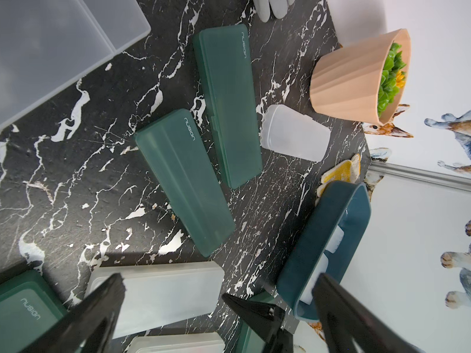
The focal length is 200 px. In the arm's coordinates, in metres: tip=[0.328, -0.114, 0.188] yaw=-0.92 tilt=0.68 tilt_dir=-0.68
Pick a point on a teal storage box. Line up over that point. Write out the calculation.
Teal storage box: at (222, 48)
Where the gripper would land: (125, 180)
Offset right in the picture ~ 0.118 m
Offset up in the picture ~ 0.135 m
Picture right, in the arm's axes = (cos(yaw), sin(yaw)) = (cos(-0.92), sin(-0.92)) = (0.606, -0.796)
Picture up, in the arm's axes = (-sin(yaw), cos(yaw)) = (0.796, 0.606)
Move = offset right * picture right + offset up * picture up = 0.118 * (0.606, -0.796) + 0.135 * (0.796, 0.606) = (0.179, -0.012) m
New position = tip + move = (0.328, -0.114) + (0.179, -0.012) = (0.507, -0.126) m
Length of the move = sqrt(0.179**2 + (-0.012)**2) = 0.179 m
Lined up before the move (within 0.02 m)? 0.179 >= 0.02, so no
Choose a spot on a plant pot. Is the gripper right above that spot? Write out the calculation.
Plant pot: at (347, 71)
Where the gripper would land: (125, 180)
Offset right in the picture ~ 0.340 m
Offset up in the picture ~ 0.123 m
Picture right, in the arm's axes = (cos(yaw), sin(yaw)) = (cos(-0.92), sin(-0.92)) = (0.606, -0.796)
Picture up, in the arm's axes = (-sin(yaw), cos(yaw)) = (0.796, 0.606)
Move = offset right * picture right + offset up * picture up = 0.340 * (0.606, -0.796) + 0.123 * (0.796, 0.606) = (0.304, -0.196) m
New position = tip + move = (0.328, -0.114) + (0.304, -0.196) = (0.632, -0.310) m
Length of the move = sqrt(0.304**2 + (-0.196)**2) = 0.362 m
Lined up (within 0.02 m)? 0.362 >= 0.02, so no
